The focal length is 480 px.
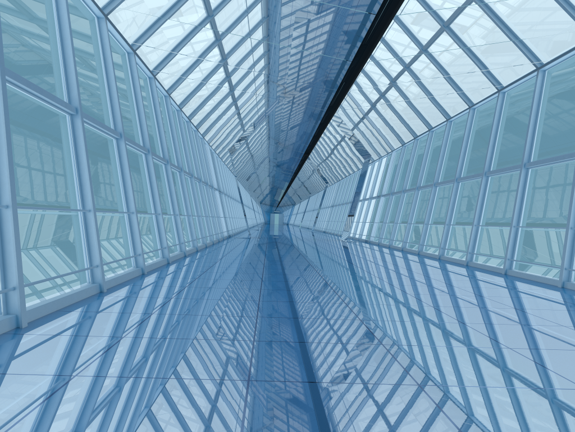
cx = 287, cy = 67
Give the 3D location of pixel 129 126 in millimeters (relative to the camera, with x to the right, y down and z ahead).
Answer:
(-8768, 3281, 26372)

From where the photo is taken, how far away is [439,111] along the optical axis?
14.7 metres

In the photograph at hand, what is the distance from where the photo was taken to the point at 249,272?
845 centimetres

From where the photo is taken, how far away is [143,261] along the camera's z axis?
772 cm

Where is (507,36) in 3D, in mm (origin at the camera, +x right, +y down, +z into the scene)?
(3781, -528, 8176)

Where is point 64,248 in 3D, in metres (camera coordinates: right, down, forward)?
(-11.93, 9.66, 25.47)

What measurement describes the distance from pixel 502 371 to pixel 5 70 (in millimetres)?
4929

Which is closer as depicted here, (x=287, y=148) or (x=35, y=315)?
(x=35, y=315)

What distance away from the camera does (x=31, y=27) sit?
38348 mm

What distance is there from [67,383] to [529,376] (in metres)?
2.82

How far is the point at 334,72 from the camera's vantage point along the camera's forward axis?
9.02 meters

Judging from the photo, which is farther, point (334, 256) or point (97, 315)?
point (334, 256)

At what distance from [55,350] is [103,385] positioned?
34.0 inches

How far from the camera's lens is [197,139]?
800 inches

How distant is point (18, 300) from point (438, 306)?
4398 millimetres

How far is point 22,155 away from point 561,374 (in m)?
34.4

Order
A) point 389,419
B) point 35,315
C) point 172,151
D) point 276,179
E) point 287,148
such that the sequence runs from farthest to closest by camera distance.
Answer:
1. point 276,179
2. point 172,151
3. point 287,148
4. point 35,315
5. point 389,419

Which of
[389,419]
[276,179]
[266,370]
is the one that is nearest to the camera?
[389,419]

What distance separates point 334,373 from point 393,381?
0.36 metres

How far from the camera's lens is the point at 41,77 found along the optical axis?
34752 millimetres

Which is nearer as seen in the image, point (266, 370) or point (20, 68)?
point (266, 370)

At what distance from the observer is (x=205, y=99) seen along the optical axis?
553 inches

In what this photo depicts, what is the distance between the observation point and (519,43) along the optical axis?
8.69 meters
